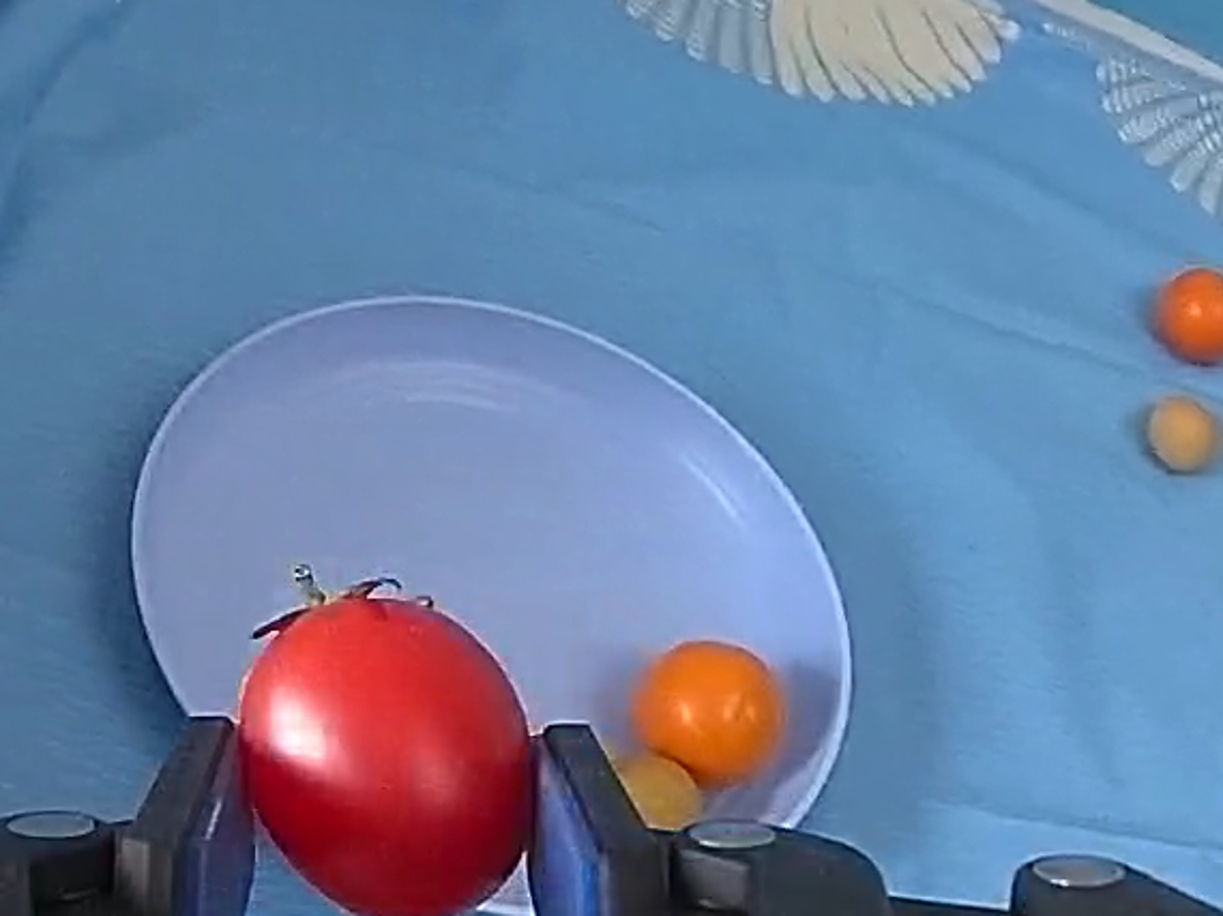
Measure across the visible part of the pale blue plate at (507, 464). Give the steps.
Physical size ≈ 19.4 cm
Opposite edges: (142, 469), (841, 606)
Apparent size = sqrt((841 - 142)^2 + (606 - 469)^2) = 712 px
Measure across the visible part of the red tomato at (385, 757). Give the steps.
Physical size ≈ 2.5 cm
Opposite edges: (281, 847), (496, 663)
Apparent size = sqrt((496 - 281)^2 + (847 - 663)^2) = 283 px
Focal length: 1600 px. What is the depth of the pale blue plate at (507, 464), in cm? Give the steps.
Depth = focal length * physical size / apparent size = 1600 * 19.4 / 712 = 43.6 cm
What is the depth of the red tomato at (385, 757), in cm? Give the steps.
Depth = focal length * physical size / apparent size = 1600 * 2.5 / 283 = 14.1 cm
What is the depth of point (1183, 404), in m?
0.535
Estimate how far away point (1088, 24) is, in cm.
71.9
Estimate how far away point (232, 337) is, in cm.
47.1
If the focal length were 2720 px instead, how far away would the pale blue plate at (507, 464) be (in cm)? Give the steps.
Depth = focal length * physical size / apparent size = 2720 * 19.4 / 712 = 74.1 cm
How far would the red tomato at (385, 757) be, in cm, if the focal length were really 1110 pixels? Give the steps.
Depth = focal length * physical size / apparent size = 1110 * 2.5 / 283 = 9.8 cm
